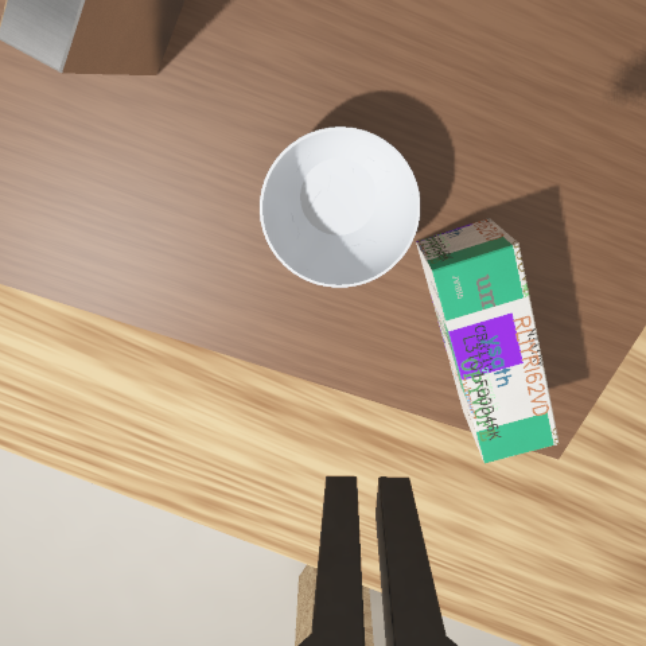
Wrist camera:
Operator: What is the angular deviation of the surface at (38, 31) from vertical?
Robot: about 90 degrees
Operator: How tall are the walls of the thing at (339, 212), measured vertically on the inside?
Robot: about 1.5 inches
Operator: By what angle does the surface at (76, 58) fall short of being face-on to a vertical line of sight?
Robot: about 90 degrees
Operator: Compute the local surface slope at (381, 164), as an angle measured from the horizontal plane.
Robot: about 51 degrees
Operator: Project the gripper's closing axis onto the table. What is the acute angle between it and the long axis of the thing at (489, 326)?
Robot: about 70 degrees
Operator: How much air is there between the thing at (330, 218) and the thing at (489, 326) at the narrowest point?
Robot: about 0.5 inches
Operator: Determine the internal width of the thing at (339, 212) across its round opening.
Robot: about 3.1 inches
